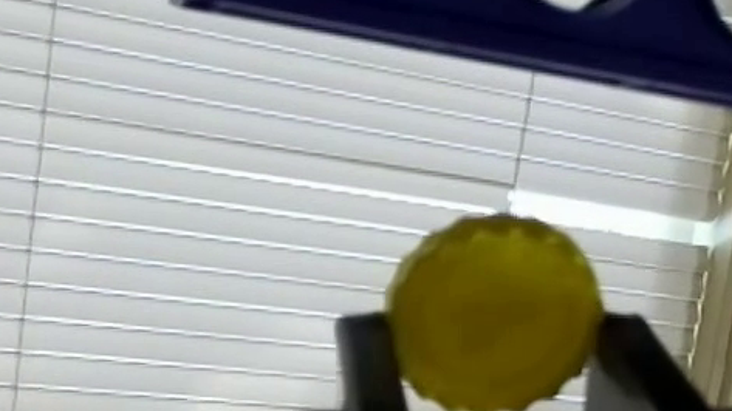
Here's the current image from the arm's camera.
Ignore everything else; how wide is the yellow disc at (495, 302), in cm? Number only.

2.9

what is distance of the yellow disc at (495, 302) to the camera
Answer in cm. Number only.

15.6

